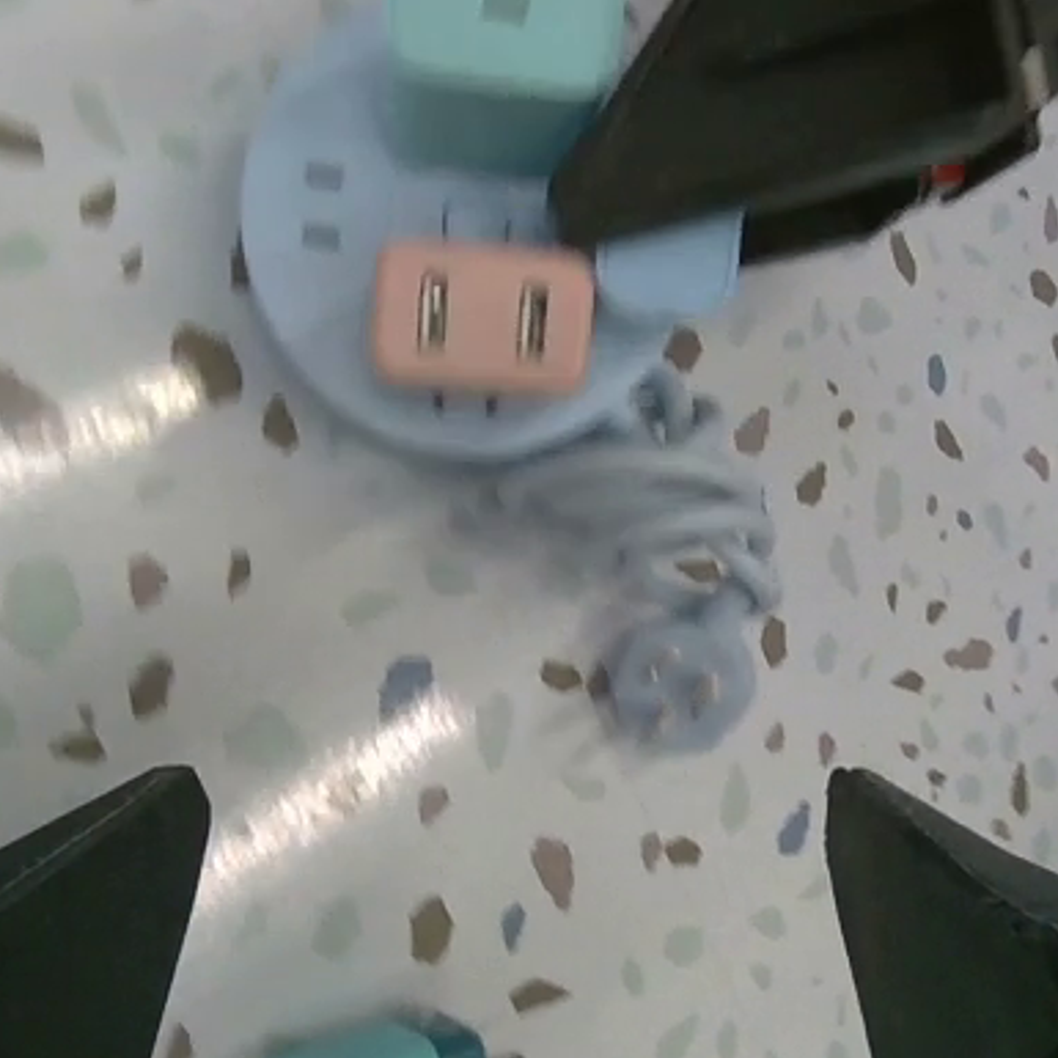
If the fingers spread to 6.4 cm, is the pink plug near <479, 320> too wide for them?
A: No
B: Yes
A: No
Assuming the seated teal plug near <498, 23> stays put, should the pink plug near <479, 320> be carried down or up in the picture to reach it?
A: down
B: up
B: up
Down or up: in the picture, where is the seated teal plug near <498, 23> compared with the round pale-blue socket?
A: up
B: down
A: up
Compared with the round pale-blue socket, is the pink plug near <479, 320> further right or left in the photo?
A: right
B: left
A: right
Toward which side of the frame must the seated teal plug near <498, 23> be moved to get to the round pale-blue socket? Pick left or right.
A: right
B: left
B: left
